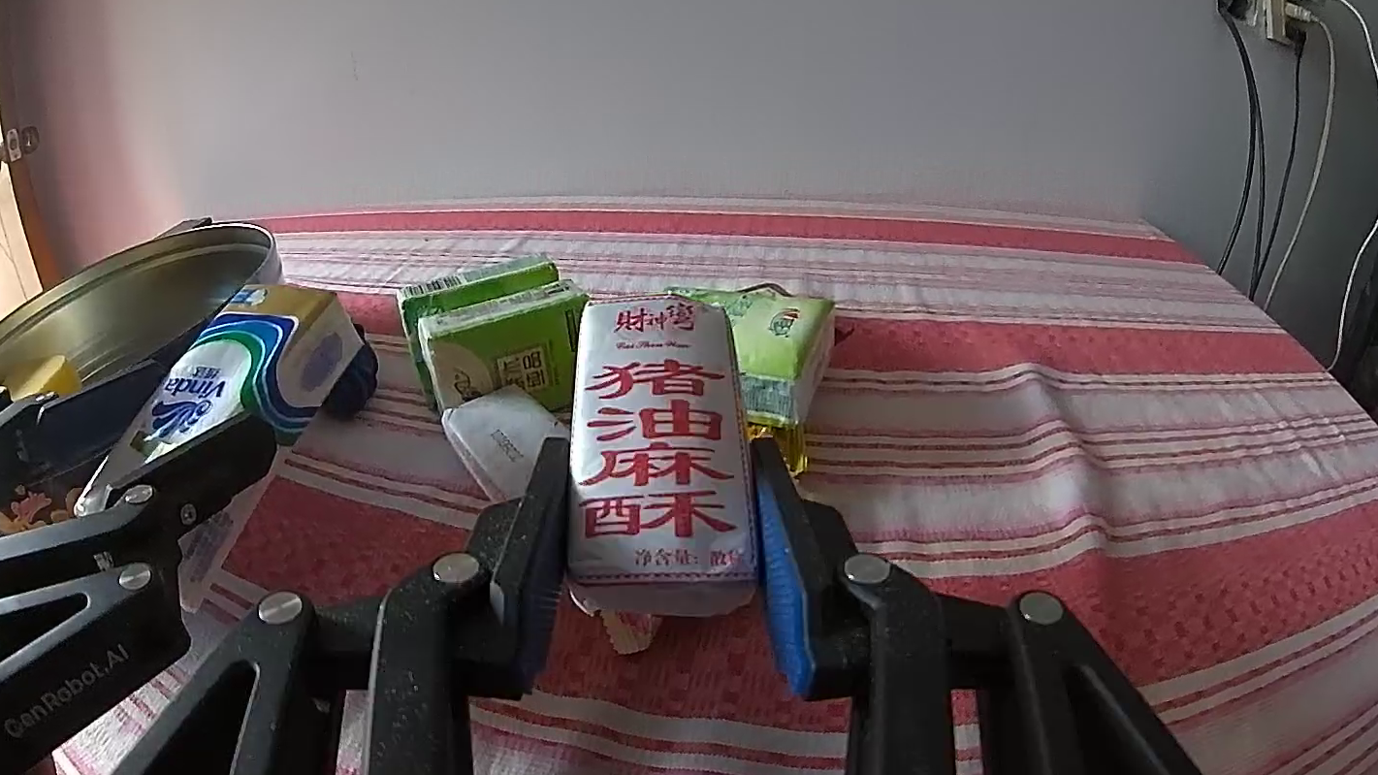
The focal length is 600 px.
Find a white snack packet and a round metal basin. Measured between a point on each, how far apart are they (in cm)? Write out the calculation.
White snack packet: at (661, 523), depth ≈ 10.3 cm
Round metal basin: at (150, 295), depth ≈ 31.9 cm
Offset in the image plane ≈ 36.9 cm
Depth offset = 31.9 - 10.3 = 21.6 cm
Total distance = √(offset in the image plane² + depth offset²) = √(36.9² + 21.6²) = 42.8 cm
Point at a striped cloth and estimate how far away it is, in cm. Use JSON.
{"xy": [1055, 404], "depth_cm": 22.7}
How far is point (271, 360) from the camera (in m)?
0.15
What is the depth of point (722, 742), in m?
0.12
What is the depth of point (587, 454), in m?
0.12
